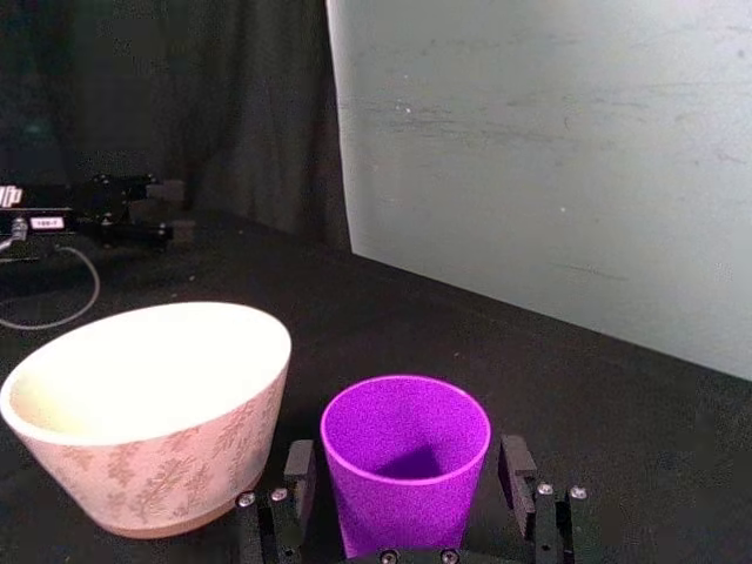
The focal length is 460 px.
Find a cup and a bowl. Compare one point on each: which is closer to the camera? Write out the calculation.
Cup: pixel (405, 451), depth ≈ 22.0 cm
Bowl: pixel (154, 460), depth ≈ 18.1 cm
Comparison: 18.1 < 22.0
Closer: bowl
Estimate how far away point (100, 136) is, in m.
0.767
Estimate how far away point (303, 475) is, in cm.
15.2
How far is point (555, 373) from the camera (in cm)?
36.7
